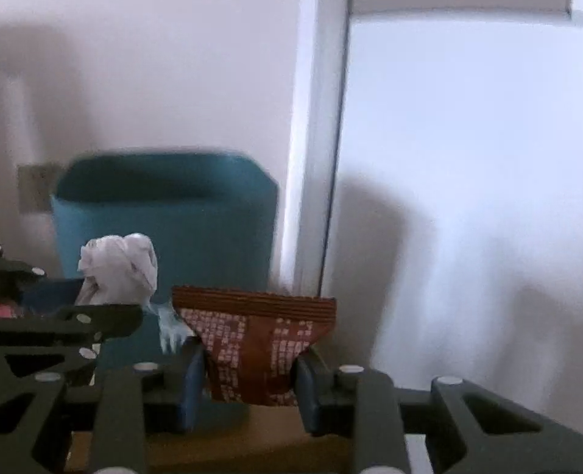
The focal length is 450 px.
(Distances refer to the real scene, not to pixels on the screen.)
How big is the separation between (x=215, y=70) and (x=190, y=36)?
69mm

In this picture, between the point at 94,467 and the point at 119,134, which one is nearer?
the point at 94,467

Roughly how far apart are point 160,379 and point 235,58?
68.6 cm

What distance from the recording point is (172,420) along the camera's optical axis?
8.8 cm

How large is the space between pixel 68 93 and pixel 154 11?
190mm

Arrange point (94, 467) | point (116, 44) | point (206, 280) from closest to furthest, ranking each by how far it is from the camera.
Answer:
point (94, 467) < point (206, 280) < point (116, 44)

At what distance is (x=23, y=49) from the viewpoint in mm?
594

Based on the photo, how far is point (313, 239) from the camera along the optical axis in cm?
78.2

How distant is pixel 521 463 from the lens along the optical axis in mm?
59

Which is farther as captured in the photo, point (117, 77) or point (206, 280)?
point (117, 77)

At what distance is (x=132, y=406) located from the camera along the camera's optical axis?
0.076 m

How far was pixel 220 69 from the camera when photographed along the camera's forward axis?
0.700 metres

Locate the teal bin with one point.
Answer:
[187,219]

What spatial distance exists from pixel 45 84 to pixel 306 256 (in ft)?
1.725

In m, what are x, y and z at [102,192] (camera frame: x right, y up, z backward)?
(-0.237, 0.057, -0.543)

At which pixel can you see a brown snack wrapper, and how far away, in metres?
(254, 346), 0.116 metres

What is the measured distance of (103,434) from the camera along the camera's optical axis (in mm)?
65

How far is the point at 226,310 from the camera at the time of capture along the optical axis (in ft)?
0.390

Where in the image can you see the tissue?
(120, 267)

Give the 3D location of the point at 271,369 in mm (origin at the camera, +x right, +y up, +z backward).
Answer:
(-5, -34, -115)
